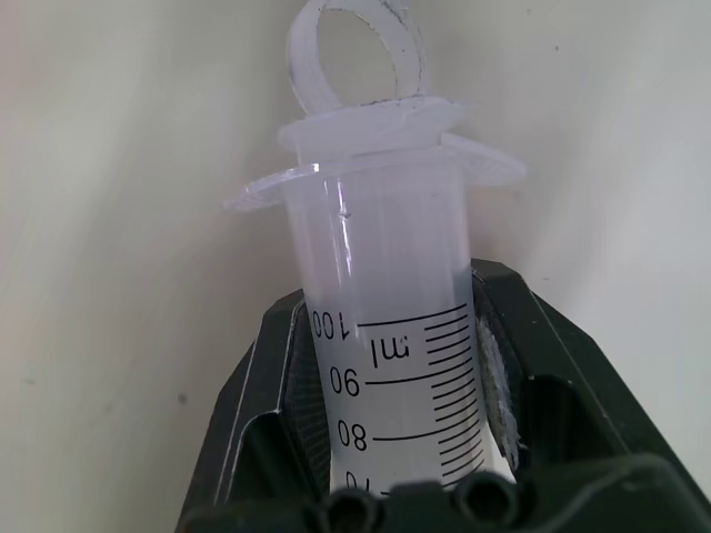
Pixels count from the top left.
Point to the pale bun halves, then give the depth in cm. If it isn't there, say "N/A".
N/A
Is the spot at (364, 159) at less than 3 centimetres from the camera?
no
